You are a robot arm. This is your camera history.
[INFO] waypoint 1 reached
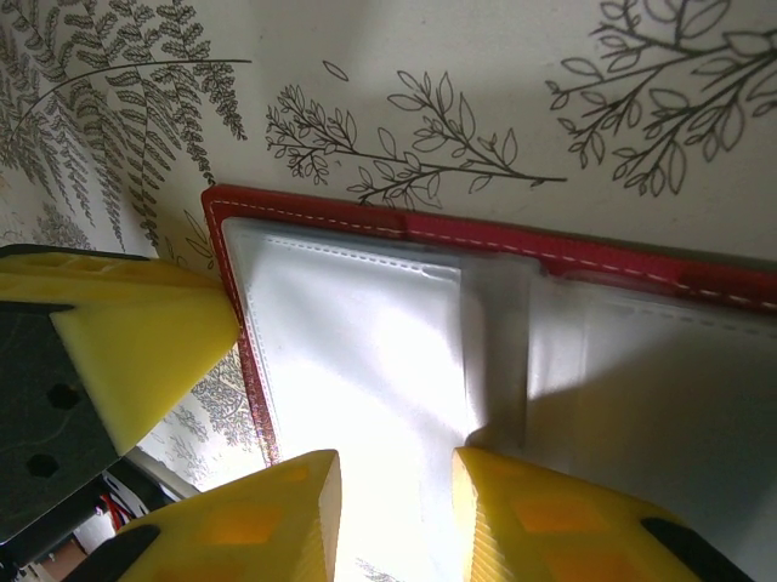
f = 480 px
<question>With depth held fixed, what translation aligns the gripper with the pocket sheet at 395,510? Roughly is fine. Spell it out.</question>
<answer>Left: zero millimetres, then down: thirty-five millimetres.</answer>
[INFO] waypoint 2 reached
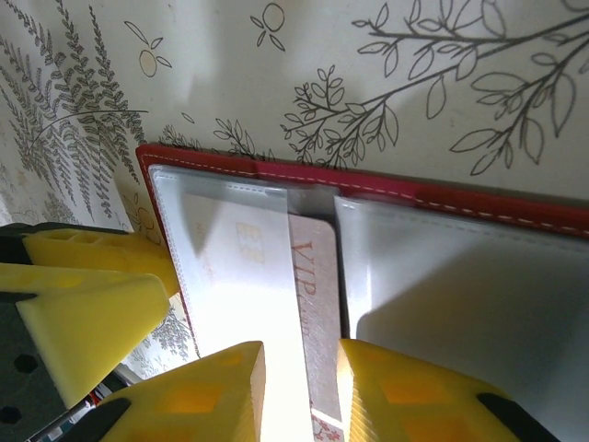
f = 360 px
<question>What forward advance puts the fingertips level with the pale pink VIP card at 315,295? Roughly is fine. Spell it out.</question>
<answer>Fourteen millimetres.</answer>
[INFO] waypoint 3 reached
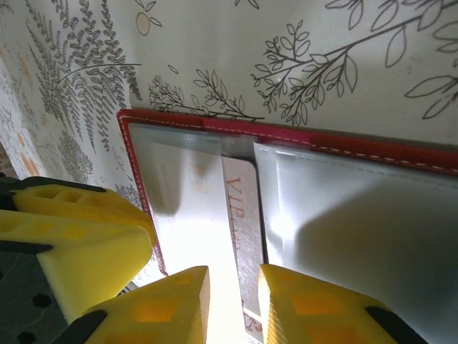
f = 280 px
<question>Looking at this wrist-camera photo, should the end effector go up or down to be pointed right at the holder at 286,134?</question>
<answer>Up.</answer>
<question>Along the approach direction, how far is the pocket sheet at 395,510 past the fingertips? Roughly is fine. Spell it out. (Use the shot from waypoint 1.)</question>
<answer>Twenty millimetres.</answer>
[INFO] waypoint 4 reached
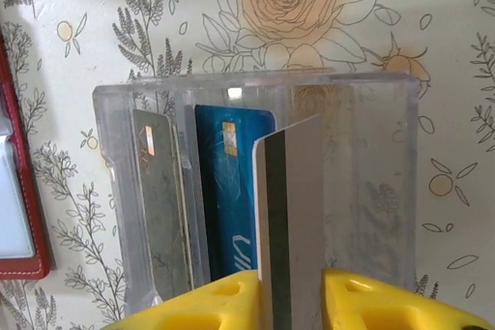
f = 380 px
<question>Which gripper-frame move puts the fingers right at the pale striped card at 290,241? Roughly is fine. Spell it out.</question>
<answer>Left: one millimetre, then up: sixteen millimetres, then back: two millimetres.</answer>
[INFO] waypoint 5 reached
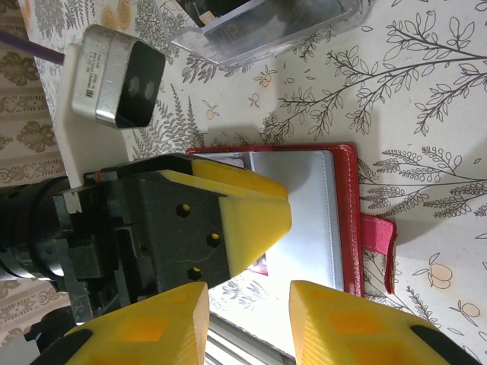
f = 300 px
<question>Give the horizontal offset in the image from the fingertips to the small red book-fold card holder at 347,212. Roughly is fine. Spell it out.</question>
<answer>Right: fifty-six millimetres.</answer>
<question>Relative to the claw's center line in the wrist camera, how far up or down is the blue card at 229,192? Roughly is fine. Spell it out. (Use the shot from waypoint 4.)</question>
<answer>Up: three millimetres.</answer>
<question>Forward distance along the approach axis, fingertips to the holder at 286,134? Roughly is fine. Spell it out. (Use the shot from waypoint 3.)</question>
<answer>Seven millimetres.</answer>
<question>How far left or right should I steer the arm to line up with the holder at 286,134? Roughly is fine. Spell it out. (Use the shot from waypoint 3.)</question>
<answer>Right: fifteen millimetres.</answer>
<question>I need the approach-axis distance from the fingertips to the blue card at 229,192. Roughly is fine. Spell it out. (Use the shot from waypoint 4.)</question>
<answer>Thirty-nine millimetres.</answer>
